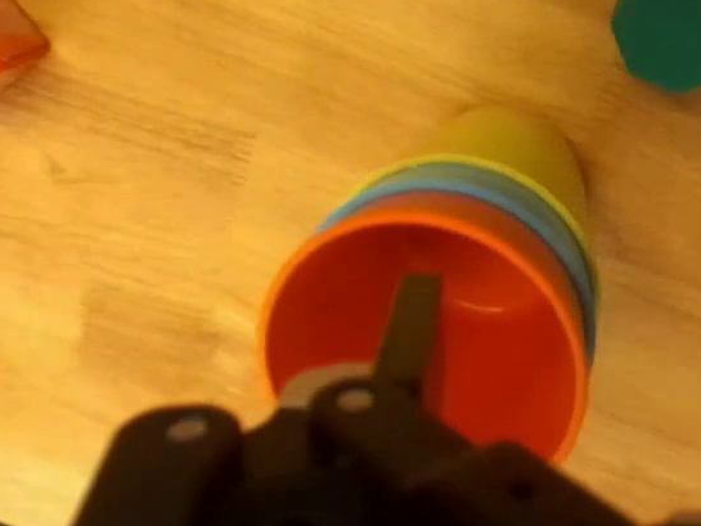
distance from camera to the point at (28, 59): 34.7 centimeters.
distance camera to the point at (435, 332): 13.8 centimeters.
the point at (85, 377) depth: 41.7 centimeters.
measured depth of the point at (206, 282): 37.9 centimeters.
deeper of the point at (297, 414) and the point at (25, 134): The point at (25, 134).
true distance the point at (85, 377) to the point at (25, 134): 10.5 centimeters.
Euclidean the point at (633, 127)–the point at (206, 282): 17.4 centimeters.
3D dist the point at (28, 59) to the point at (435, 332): 25.5 centimeters.
